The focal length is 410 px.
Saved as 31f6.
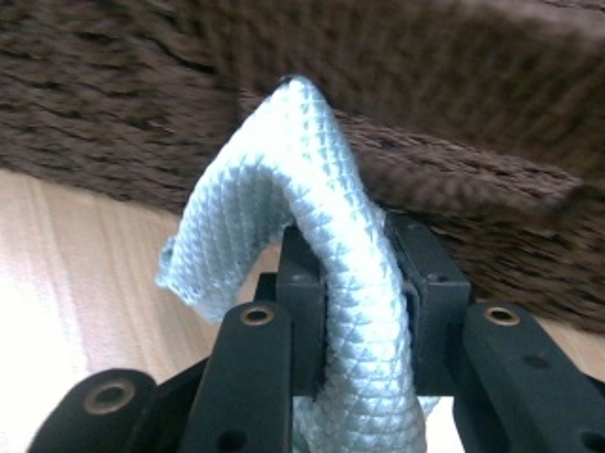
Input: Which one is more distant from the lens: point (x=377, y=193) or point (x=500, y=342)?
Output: Point (x=377, y=193)
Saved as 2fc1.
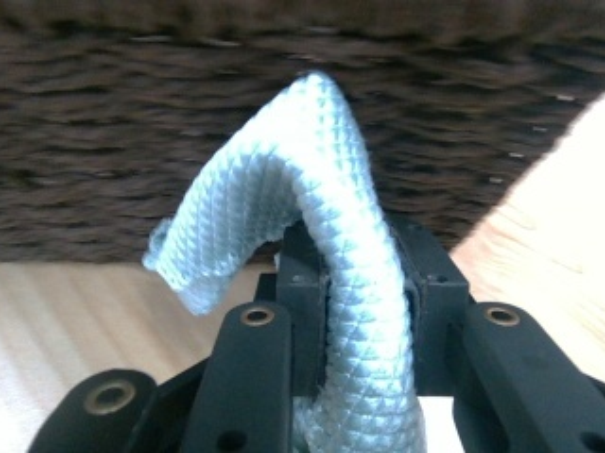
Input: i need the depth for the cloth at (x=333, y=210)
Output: Roughly 7.4 centimeters
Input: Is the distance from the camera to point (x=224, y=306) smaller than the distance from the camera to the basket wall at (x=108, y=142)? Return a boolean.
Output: False
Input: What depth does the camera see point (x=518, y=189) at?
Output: Roughly 18.8 centimeters
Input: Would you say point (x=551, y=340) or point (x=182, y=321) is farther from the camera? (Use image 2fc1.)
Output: Point (x=182, y=321)
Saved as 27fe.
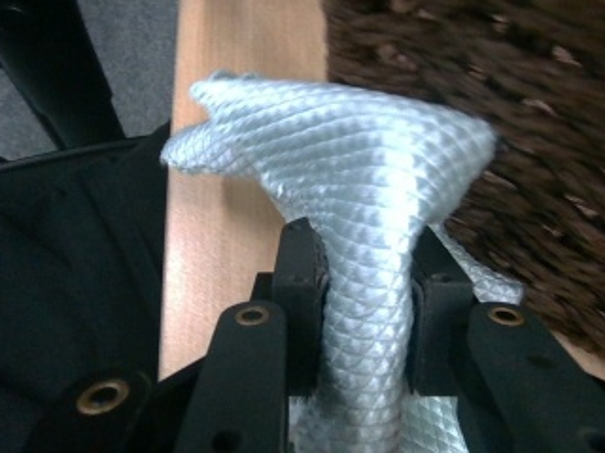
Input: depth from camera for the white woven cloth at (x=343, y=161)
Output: Roughly 7.7 centimeters
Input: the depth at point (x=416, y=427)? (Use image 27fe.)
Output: Roughly 8.2 centimeters
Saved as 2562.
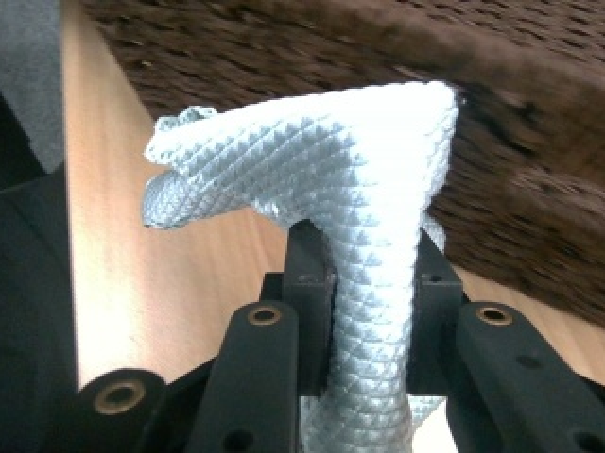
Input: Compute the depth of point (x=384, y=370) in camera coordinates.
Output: Roughly 7.3 centimeters
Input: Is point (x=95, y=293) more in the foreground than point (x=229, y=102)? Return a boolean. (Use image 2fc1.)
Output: False
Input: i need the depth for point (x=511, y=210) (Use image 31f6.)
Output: Roughly 10.1 centimeters
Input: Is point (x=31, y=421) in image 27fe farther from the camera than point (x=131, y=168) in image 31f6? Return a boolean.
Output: True
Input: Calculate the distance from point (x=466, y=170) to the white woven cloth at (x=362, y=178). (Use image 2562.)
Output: Roughly 6.6 centimeters
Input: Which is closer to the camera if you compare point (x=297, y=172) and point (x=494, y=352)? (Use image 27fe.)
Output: Point (x=494, y=352)
